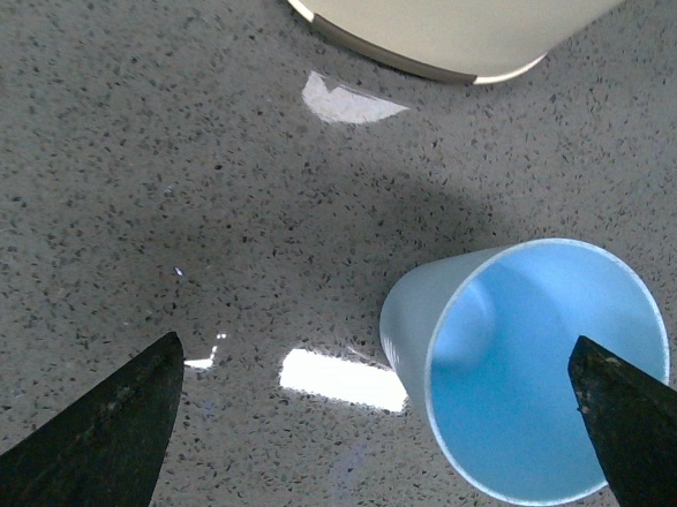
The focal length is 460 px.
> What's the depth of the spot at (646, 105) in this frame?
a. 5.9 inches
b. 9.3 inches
b. 9.3 inches
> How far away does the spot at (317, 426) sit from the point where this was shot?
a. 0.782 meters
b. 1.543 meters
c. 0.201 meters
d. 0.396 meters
c. 0.201 meters
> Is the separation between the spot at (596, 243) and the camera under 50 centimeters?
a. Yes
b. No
a. Yes
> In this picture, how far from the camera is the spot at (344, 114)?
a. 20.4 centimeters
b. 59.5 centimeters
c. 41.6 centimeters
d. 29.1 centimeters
a. 20.4 centimeters
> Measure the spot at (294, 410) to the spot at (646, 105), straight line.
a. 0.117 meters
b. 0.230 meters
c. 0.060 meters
b. 0.230 meters
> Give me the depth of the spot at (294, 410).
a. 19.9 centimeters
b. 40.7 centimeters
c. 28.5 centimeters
a. 19.9 centimeters
